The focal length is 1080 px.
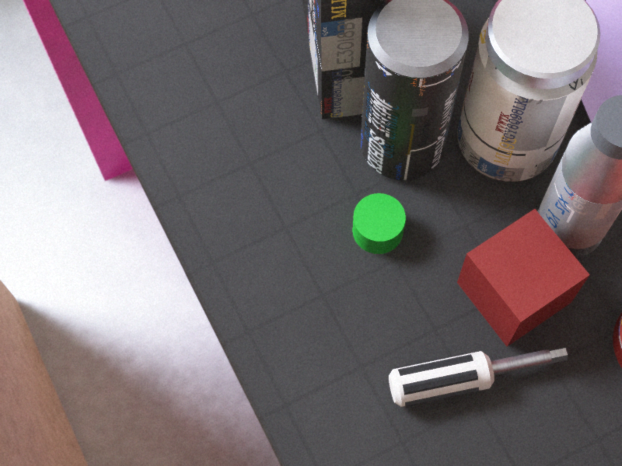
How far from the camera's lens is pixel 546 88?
1.869ft

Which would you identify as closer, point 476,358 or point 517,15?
point 517,15

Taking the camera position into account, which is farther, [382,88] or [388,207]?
[388,207]

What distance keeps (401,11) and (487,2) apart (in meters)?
0.179

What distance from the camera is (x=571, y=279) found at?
0.601 metres

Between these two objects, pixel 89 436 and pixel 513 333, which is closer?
pixel 513 333

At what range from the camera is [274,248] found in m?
0.663

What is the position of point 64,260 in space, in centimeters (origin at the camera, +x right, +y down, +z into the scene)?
(-34.7, 3.9, 152.3)

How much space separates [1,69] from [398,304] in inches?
45.67

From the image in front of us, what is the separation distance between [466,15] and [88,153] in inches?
37.97

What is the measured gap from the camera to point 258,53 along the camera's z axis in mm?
715

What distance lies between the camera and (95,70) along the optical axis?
0.712 meters

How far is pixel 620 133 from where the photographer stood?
53.8cm

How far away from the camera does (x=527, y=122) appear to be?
1.966 ft

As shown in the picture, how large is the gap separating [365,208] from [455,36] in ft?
0.427

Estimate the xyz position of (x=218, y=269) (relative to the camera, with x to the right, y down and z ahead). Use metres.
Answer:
(-0.057, 0.022, 0.658)

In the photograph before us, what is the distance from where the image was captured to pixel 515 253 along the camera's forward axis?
607 millimetres

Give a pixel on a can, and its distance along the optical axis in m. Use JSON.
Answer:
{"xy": [410, 85], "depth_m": 0.565}

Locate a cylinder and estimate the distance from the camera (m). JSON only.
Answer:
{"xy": [379, 223], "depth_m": 0.645}
